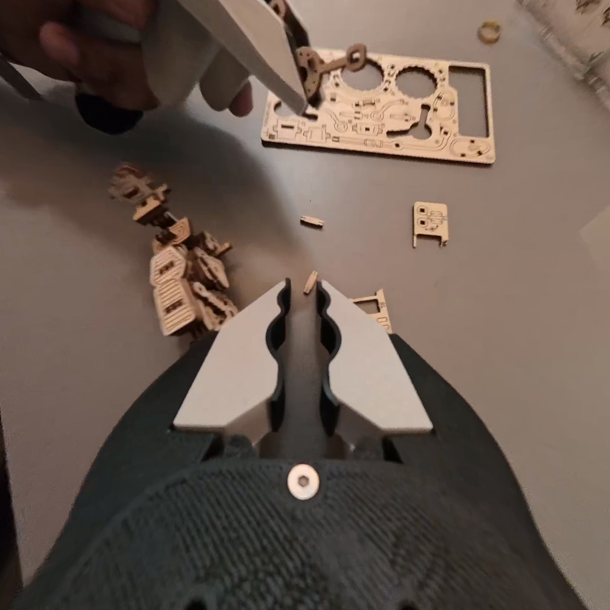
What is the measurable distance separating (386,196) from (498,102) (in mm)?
123

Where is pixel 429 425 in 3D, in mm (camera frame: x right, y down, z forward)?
(31, 30, 64)

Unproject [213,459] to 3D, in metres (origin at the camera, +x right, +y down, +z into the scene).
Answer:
(-0.022, 0.037, 0.060)

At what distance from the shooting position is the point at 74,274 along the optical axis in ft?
0.516

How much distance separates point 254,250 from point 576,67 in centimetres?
28.8

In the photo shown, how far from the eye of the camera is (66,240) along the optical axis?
162mm

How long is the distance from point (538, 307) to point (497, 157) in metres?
0.110

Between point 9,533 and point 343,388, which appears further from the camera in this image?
point 9,533

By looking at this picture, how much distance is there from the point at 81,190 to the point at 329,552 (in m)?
0.231

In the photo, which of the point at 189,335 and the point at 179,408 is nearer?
the point at 179,408

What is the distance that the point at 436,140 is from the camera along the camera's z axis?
0.600 feet

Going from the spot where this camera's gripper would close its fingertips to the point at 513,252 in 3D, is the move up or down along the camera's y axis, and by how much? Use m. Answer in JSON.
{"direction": "up", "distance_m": 0.020}

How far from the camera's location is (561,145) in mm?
187

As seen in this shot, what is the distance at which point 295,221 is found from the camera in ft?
0.556

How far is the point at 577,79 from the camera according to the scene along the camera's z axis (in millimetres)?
201

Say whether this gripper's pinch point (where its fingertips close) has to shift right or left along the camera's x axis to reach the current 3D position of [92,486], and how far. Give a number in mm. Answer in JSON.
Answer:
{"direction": "left", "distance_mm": 44}

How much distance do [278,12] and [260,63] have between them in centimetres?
2.6

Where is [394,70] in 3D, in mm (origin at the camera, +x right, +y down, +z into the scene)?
(69, -180, 197)

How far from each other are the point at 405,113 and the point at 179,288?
20.1cm

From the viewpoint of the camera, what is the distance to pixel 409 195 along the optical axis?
0.576 ft

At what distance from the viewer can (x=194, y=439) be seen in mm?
61

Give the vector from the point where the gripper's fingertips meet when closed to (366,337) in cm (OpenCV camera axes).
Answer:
(2.2, 2.6, -6.1)

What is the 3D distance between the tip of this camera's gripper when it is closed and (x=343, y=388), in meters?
0.089

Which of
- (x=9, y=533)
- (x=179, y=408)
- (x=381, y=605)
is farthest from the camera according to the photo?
(x=9, y=533)

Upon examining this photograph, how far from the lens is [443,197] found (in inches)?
6.92

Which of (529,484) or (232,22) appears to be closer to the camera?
(232,22)

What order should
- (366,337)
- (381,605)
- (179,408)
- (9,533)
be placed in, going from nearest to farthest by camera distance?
(381,605) < (179,408) < (366,337) < (9,533)
